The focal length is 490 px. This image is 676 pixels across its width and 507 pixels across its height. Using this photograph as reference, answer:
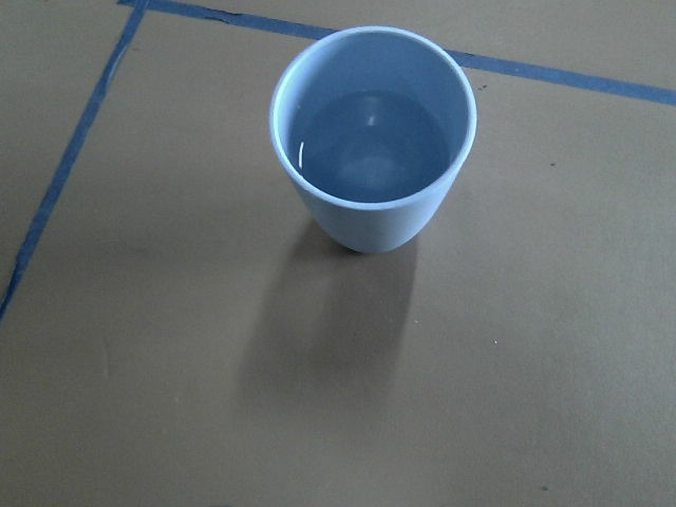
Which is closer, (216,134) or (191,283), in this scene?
(191,283)

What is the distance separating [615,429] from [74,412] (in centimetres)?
28.3

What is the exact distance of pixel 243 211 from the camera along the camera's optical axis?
11.43 inches

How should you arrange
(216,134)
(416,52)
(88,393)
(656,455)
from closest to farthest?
(416,52)
(656,455)
(88,393)
(216,134)

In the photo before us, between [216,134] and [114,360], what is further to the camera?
[216,134]

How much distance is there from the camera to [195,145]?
1.000 feet

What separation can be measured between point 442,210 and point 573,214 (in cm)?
7.3

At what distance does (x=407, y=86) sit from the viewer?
219 mm

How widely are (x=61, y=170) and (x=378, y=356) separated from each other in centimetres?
22.7

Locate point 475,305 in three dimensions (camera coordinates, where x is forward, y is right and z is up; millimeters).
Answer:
(266, 74, -29)

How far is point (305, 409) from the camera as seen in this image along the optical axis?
0.844ft

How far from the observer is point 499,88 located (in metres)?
0.300

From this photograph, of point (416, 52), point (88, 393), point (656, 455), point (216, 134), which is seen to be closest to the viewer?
point (416, 52)

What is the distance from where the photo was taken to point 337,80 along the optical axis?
0.220 metres

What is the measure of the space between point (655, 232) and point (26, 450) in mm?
362

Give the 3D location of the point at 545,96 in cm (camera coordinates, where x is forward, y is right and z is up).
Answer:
(29.7, 12.5, 9.4)

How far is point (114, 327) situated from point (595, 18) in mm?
349

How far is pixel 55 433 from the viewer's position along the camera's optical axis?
26.2cm

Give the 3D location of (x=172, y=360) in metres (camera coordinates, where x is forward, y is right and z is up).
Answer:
(0.269, -0.092, -0.060)

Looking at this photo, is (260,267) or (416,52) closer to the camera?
(416,52)

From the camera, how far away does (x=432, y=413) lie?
252 mm

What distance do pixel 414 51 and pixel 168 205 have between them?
6.84 inches

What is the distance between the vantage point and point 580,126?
29.0 cm
